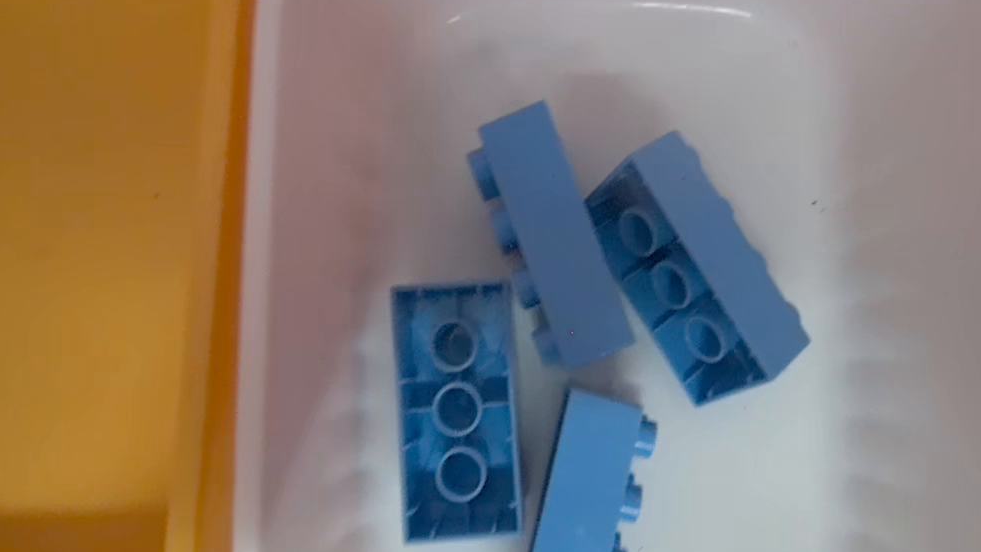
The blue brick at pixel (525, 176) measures 2.2 centimetres across.
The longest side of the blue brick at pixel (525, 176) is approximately 6.3 centimetres.
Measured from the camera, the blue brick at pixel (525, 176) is 17.2 centimetres away.
